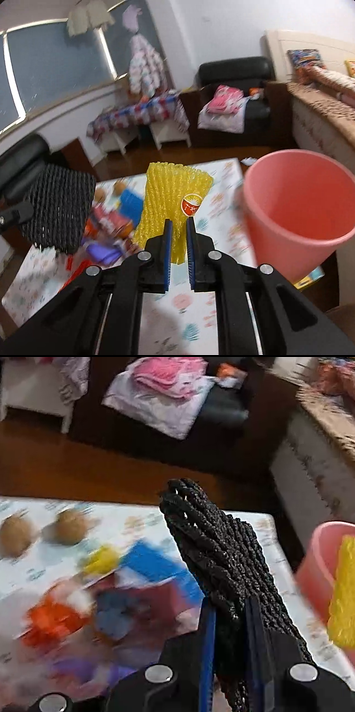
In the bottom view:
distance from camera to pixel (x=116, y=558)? 31.6 cm, roughly.
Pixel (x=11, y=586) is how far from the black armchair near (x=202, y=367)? About 147.2 cm apart.
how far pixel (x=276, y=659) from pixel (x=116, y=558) They're about 24.5 cm apart.
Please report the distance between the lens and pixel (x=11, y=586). 28.6 cm or so.
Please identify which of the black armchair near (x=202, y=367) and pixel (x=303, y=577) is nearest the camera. Pixel (x=303, y=577) is in front.
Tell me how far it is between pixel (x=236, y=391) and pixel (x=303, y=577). Approximately 133.1 cm.
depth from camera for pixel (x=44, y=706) Maybe 7.1 cm.
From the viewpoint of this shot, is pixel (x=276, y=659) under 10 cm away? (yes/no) yes
